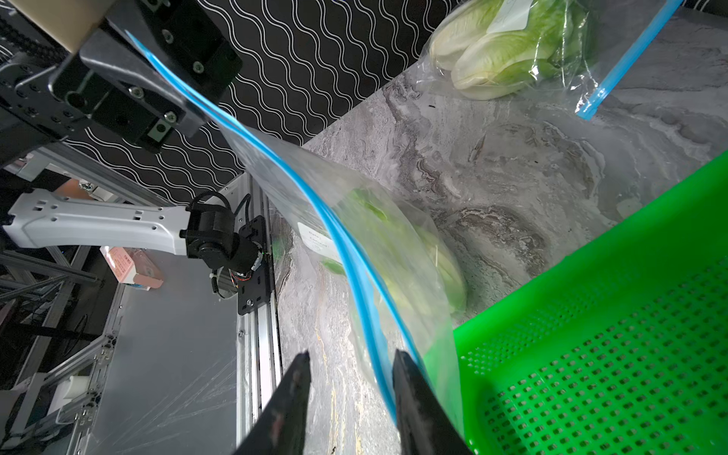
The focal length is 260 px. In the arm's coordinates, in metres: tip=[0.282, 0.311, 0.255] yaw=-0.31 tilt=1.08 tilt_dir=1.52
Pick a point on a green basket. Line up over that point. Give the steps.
Green basket: pixel (595, 359)
Where the gripper would land: (448, 386)
Offset right in the picture ≈ 0.137 m
Offset up in the picture ≈ 0.021 m
Picture right, in the arm's axes = (cos(yaw), sin(yaw)) = (cos(-0.31), sin(-0.31)) = (0.952, -0.305)
Picture up, in the arm's axes = (-sin(yaw), cos(yaw)) = (0.305, 0.952)
Move = offset right × picture right + offset up × picture up = 0.137 × (0.952, -0.305) + 0.021 × (0.305, 0.952) = (0.137, -0.022) m
Target = tip + move = (0.282, 0.311) + (0.137, -0.022) = (0.419, 0.289) m
Distance to move = √(0.137² + (-0.022)²) = 0.139 m
Lined up before the move (within 0.02 m)? 0.139 ≥ 0.02, so no
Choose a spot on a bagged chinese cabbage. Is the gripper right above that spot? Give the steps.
Bagged chinese cabbage: pixel (562, 48)
Where the gripper would land: (448, 386)
Offset right in the picture ≈ 0.201 m
Offset up in the picture ≈ 0.323 m
Picture right, in the arm's axes = (cos(yaw), sin(yaw)) = (cos(-0.31), sin(-0.31)) = (0.952, -0.305)
Picture up, in the arm's axes = (-sin(yaw), cos(yaw)) = (0.305, 0.952)
Move = offset right × picture right + offset up × picture up = 0.201 × (0.952, -0.305) + 0.323 × (0.305, 0.952) = (0.290, 0.246) m
Target = tip + move = (0.282, 0.311) + (0.290, 0.246) = (0.572, 0.557) m
Distance to move = √(0.290² + 0.246²) = 0.380 m
Lined up (within 0.02 m)? 0.380 ≥ 0.02, so no
